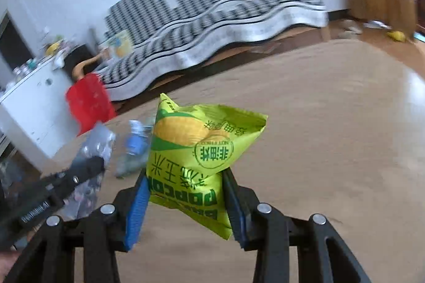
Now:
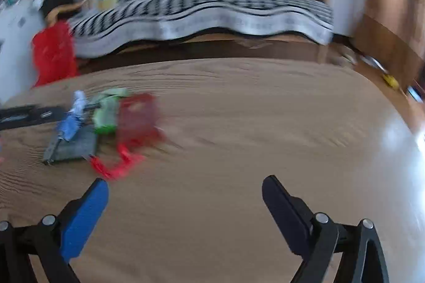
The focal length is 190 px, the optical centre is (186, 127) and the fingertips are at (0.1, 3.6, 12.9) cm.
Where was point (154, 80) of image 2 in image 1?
[191, 98]
